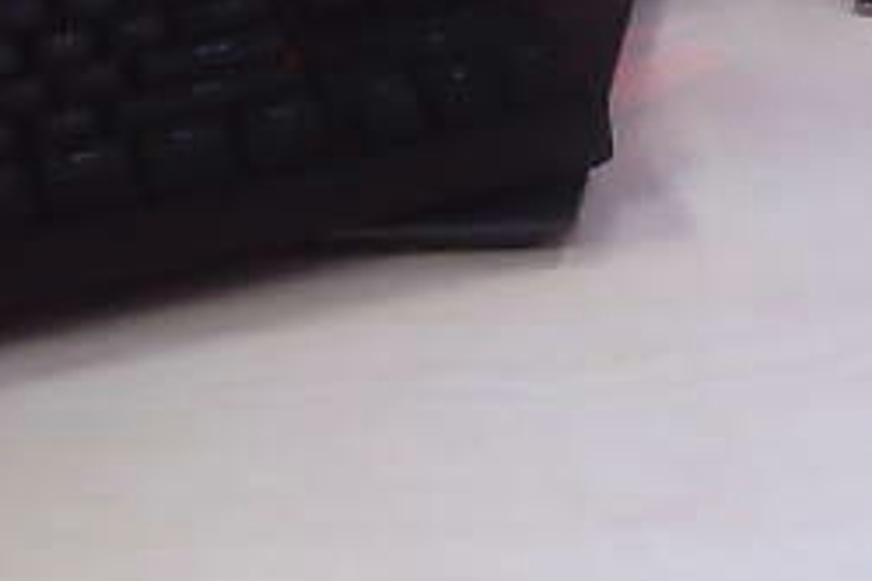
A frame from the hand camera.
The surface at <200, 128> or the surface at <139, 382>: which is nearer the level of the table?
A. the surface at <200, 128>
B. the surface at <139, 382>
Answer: B
